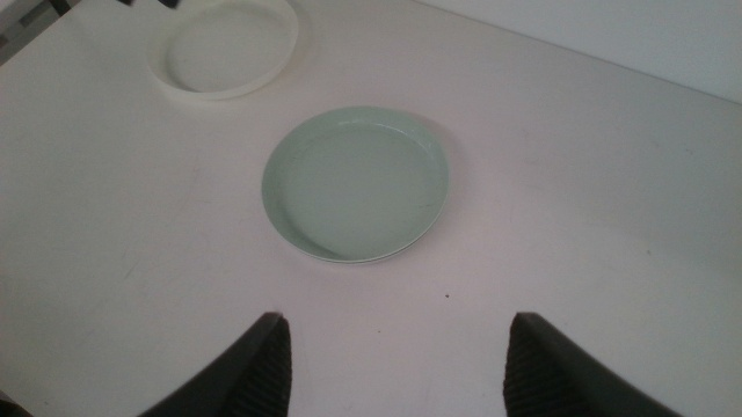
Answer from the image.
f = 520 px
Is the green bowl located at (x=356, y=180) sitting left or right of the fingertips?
Left, that's it.
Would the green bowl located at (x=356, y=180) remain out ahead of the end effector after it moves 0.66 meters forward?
no
